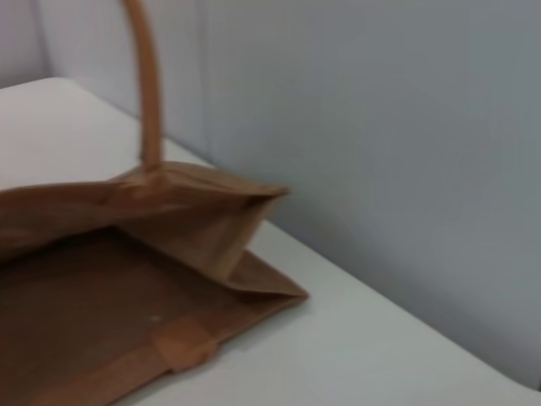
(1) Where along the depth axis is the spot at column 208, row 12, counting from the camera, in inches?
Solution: 23.0 in
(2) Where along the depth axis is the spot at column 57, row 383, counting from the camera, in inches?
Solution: 15.8 in
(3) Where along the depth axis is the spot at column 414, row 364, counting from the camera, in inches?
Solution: 17.0 in
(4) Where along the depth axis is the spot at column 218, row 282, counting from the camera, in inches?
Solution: 19.3 in
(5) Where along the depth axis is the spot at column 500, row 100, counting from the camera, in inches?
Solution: 15.3 in
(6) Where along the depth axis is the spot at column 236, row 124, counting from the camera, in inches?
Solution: 24.1 in
